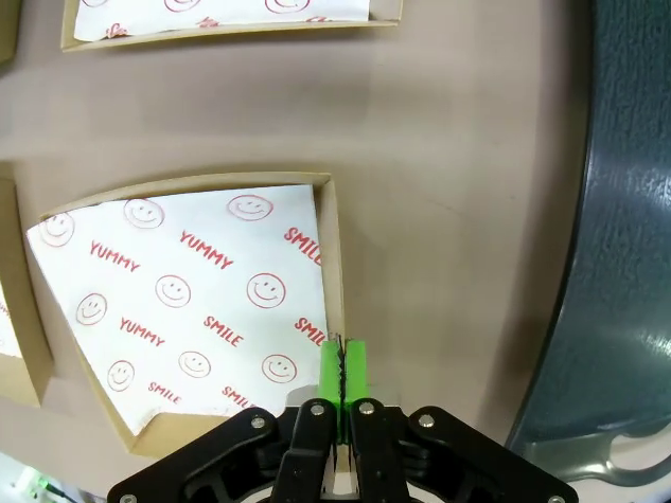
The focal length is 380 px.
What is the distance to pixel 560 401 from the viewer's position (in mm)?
183

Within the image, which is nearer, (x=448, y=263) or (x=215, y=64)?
(x=215, y=64)

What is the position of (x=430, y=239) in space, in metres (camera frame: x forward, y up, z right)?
(0.161, 0.005, 0.041)

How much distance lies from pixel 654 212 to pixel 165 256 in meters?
0.230

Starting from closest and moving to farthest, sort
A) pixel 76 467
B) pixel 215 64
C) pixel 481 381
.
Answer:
pixel 215 64 → pixel 481 381 → pixel 76 467

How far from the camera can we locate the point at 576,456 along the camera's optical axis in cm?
18.8

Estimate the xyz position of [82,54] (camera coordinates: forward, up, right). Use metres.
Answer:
(0.138, 0.095, -0.120)

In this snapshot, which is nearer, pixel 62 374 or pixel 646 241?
pixel 646 241

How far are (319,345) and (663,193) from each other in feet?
0.613

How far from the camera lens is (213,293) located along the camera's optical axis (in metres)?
0.150

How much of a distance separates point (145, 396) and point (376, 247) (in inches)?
5.21

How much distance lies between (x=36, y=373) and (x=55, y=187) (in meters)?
0.112

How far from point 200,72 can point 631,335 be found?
25.5 centimetres

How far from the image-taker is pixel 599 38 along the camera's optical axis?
0.123 meters

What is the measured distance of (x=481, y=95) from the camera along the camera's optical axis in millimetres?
141

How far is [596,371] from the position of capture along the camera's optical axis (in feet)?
0.577

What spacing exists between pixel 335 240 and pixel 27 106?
178 millimetres

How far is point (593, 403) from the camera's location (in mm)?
184

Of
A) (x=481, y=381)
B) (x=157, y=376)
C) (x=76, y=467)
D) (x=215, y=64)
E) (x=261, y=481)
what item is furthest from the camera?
(x=76, y=467)

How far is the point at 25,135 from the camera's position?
0.150m

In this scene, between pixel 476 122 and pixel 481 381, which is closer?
pixel 476 122

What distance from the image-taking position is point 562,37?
0.423 feet

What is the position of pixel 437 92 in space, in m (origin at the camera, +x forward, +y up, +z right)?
(0.142, 0.064, 0.041)
